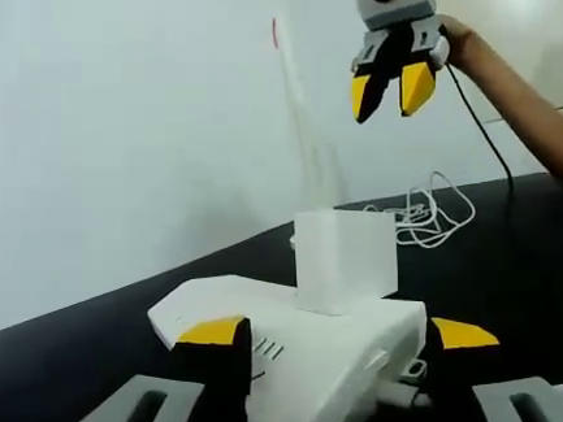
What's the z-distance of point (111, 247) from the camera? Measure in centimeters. 46.5 cm
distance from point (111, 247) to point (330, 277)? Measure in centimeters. 49.8 cm
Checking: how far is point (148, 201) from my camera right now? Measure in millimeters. 530 mm
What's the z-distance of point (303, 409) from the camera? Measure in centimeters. 7.7 cm
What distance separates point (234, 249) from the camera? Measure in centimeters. 57.3 cm
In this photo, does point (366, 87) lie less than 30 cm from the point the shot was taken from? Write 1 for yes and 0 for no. 1
